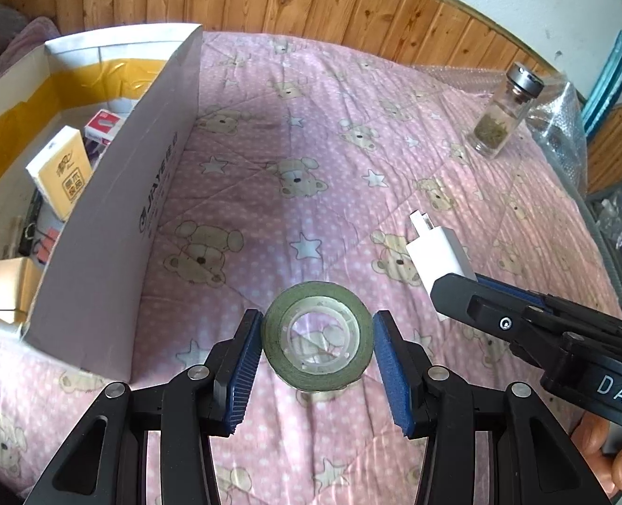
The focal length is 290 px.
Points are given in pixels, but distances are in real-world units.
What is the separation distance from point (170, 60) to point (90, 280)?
0.163 m

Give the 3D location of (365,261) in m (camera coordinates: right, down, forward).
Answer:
(0.048, 0.008, 0.256)

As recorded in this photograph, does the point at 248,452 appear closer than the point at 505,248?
Yes

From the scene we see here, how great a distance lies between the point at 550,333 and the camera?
0.071m

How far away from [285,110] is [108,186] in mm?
285

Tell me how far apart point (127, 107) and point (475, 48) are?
0.760 m

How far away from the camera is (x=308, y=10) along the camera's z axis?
17.91 inches

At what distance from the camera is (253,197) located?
0.865 feet

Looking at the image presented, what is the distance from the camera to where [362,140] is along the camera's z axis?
13.88 inches

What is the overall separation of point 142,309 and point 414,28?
2.377ft

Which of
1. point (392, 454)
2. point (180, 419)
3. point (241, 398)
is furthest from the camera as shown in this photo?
point (392, 454)

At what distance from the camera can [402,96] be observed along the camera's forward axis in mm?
466

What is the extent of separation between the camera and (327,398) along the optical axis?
0.187 metres

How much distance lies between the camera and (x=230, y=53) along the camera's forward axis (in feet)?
1.375

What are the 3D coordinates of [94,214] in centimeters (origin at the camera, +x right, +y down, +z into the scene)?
(-9.8, -1.6, 10.4)

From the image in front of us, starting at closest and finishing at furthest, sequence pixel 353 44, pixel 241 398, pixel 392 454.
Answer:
pixel 241 398 → pixel 392 454 → pixel 353 44

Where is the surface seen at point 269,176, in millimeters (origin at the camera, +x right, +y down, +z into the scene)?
(-41, -76, 283)

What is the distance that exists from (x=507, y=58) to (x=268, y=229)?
0.797m

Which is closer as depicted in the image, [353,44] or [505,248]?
[505,248]

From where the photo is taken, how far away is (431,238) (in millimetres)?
132

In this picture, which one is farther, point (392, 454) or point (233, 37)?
point (233, 37)

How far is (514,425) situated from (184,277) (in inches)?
8.59

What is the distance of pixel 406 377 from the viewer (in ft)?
0.256
